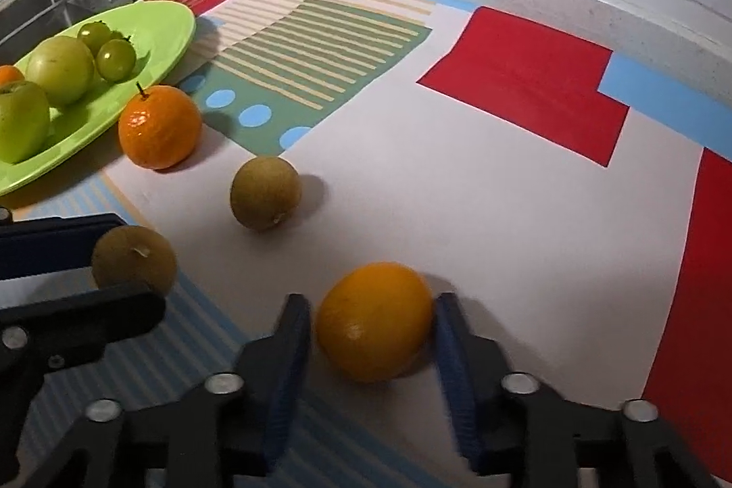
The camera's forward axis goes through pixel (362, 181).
Assuming the axes x right, y down, z forward, what is the location of the green apple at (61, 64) in centimetres relative to the camera? (-19.0, -7.9, 19.6)
